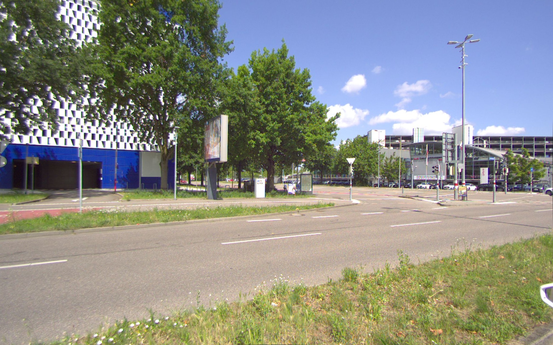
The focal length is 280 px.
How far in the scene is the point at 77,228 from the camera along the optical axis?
324 inches

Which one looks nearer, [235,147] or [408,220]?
[408,220]

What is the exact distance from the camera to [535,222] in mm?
10225

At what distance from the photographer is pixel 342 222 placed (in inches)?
400

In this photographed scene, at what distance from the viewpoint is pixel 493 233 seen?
8.11 meters

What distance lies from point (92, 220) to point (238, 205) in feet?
20.8

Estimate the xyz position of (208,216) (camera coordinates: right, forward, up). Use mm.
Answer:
(-2612, 10521, -1507)

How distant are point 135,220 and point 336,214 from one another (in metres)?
8.02

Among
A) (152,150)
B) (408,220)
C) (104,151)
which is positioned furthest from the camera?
(104,151)

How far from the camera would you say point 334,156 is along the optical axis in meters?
74.1

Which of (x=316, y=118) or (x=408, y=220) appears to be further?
(x=316, y=118)

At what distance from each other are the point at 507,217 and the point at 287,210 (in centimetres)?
940

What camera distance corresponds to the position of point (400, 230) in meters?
8.27

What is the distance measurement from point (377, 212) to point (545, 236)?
278 inches

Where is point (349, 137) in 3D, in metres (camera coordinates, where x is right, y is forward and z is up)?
(19.08, 76.28, 9.58)

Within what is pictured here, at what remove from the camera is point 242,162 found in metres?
48.7

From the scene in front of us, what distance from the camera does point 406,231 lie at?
27.2 ft

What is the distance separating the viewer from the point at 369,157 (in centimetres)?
6600

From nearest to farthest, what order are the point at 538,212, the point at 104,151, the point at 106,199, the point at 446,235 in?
the point at 446,235, the point at 538,212, the point at 106,199, the point at 104,151

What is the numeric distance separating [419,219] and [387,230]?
3.49m

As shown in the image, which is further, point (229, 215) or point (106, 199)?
point (106, 199)

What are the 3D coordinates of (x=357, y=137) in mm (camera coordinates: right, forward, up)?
(19401, 70155, 8822)

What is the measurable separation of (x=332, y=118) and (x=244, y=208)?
75.3ft
